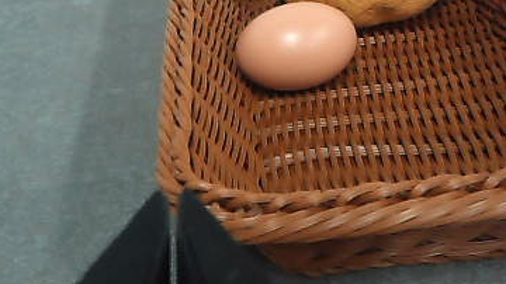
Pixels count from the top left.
Suppose two copies of the basket at (373, 210) slid sideways at the same speed in opposite directions. Which way, right or left, is the one that exits the photo first going? Right.
Does the part of the basket at (373, 210) fall inside the left half of the frame? No.
